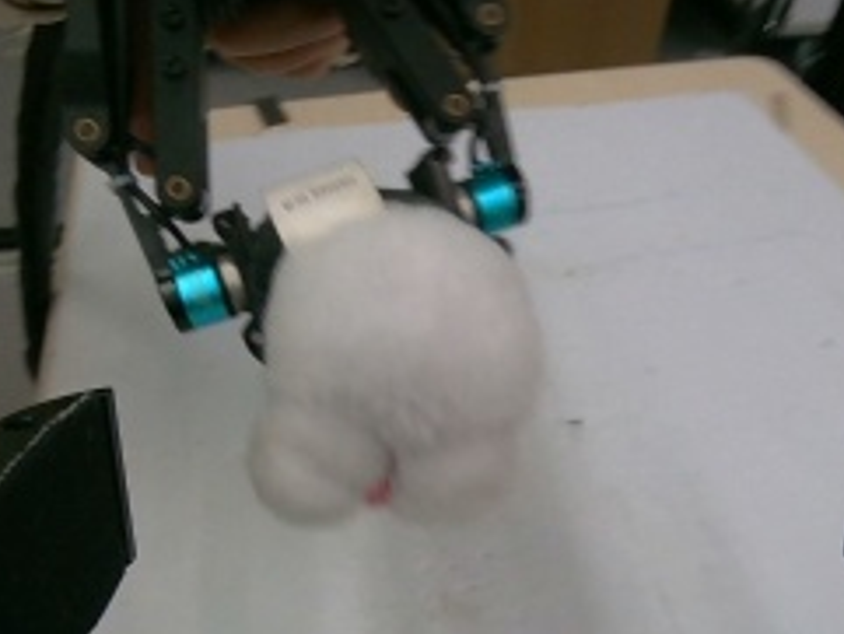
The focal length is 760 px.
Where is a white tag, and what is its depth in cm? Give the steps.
Position in the image: (327, 201)
Endpoints: (273, 224), (369, 181)
Size in pixels = √((369 - 273)² + (224 - 181)²) = 105 px
Real size ≈ 1.7 cm
Depth = focal length × real size / size in pixels = 760 × 1.7 / 105 = 12.3 cm
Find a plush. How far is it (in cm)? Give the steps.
Position in the image: (404, 331)
Endpoints: (267, 362), (541, 362)
Size in pixels = 541 - 267 = 274 px
Real size ≈ 4.2 cm
Depth = focal length × real size / size in pixels = 760 × 4.2 / 274 = 11.6 cm
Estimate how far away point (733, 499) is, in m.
0.34
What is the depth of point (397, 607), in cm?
30.9
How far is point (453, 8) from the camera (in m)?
0.18
